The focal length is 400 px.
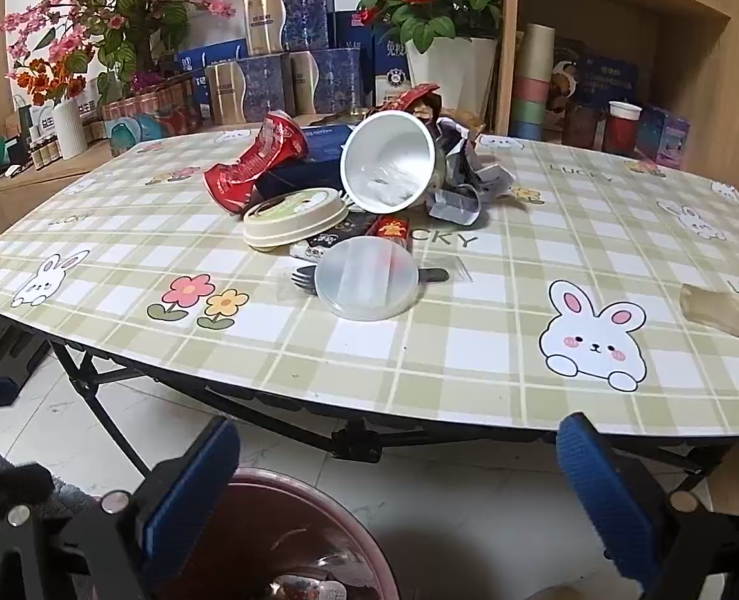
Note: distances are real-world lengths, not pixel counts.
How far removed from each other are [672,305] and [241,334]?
304 millimetres

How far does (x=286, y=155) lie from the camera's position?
32.2 centimetres

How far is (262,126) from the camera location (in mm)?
351

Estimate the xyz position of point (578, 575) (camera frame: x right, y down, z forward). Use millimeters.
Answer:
(328, 445, 459)

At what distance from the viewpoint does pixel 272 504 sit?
331 mm

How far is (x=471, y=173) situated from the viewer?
1.068 feet

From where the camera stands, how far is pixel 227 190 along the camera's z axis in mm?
321

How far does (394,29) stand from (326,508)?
703 mm

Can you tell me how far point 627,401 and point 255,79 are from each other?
94.8 cm

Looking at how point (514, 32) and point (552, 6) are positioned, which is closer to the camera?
point (514, 32)

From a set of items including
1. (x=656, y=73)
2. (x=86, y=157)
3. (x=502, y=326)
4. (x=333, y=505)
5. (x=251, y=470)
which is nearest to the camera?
(x=502, y=326)

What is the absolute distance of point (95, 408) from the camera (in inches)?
18.46

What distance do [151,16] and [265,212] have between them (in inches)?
41.51

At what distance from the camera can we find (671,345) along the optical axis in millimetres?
204

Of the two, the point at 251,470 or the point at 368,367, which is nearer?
the point at 368,367

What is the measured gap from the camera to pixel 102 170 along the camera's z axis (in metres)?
0.603

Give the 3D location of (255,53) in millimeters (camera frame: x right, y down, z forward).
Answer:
(-287, -594, 801)

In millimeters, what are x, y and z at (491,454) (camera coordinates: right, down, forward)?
(224, 288, 674)

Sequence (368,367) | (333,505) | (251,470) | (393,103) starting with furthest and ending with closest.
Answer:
(393,103) → (251,470) → (333,505) → (368,367)

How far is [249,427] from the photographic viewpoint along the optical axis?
0.746 metres

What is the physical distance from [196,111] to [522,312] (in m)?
0.995

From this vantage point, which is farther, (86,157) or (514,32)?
(86,157)

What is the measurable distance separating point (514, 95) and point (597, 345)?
22.54 inches
